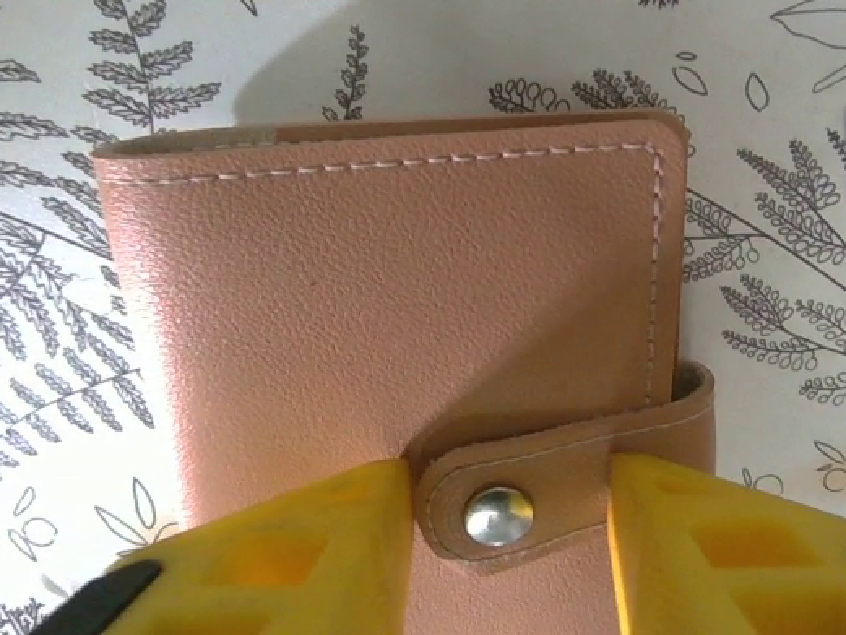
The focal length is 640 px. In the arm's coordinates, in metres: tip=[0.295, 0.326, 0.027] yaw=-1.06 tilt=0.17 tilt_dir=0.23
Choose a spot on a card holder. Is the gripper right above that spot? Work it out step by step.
Card holder: pixel (384, 294)
Where the gripper would land: (509, 486)
Error right in the image: about -0.015 m
Error up in the image: about 0.032 m
Image right, in the arm's axes = (cos(yaw), sin(yaw)) = (cos(-1.06), sin(-1.06)) = (0.489, -0.872)
Image up, in the arm's axes = (-sin(yaw), cos(yaw)) = (0.872, 0.489)
Move = error right * image right + error up * image up = -0.015 * (0.489, -0.872) + 0.032 * (0.872, 0.489) = (0.021, 0.029) m
Goal = tip + move = (0.295, 0.326) + (0.021, 0.029) = (0.316, 0.355) m
Distance to move = sqrt(0.021^2 + 0.029^2) = 0.036 m
Lined up (within 0.02 m)? 0.036 >= 0.02, so no
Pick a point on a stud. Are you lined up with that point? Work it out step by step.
Stud: pixel (499, 515)
Where the gripper would land: (509, 486)
Error right in the image: about -0.002 m
Error up in the image: about 0.003 m
Image right, in the arm's axes = (cos(yaw), sin(yaw)) = (cos(-1.06), sin(-1.06)) = (0.489, -0.872)
Image up, in the arm's axes = (-sin(yaw), cos(yaw)) = (0.872, 0.489)
Move = error right * image right + error up * image up = -0.002 * (0.489, -0.872) + 0.003 * (0.872, 0.489) = (0.002, 0.003) m
Goal = tip + move = (0.295, 0.326) + (0.002, 0.003) = (0.297, 0.329) m
Distance to move = sqrt(0.002^2 + 0.003^2) = 0.004 m
Lined up (within 0.02 m)? 0.004 < 0.02, so yes
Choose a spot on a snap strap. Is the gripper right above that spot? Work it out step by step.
Snap strap: pixel (595, 449)
Where the gripper would land: (509, 486)
Error right in the image: about 0.011 m
Error up in the image: about 0.010 m
Image right, in the arm's axes = (cos(yaw), sin(yaw)) = (cos(-1.06), sin(-1.06)) = (0.489, -0.872)
Image up, in the arm's axes = (-sin(yaw), cos(yaw)) = (0.872, 0.489)
Move = error right * image right + error up * image up = 0.011 * (0.489, -0.872) + 0.010 * (0.872, 0.489) = (0.014, -0.005) m
Goal = tip + move = (0.295, 0.326) + (0.014, -0.005) = (0.309, 0.321) m
Distance to move = sqrt(0.014^2 + (-0.005)^2) = 0.015 m
Lined up (within 0.02 m)? 0.015 < 0.02, so yes
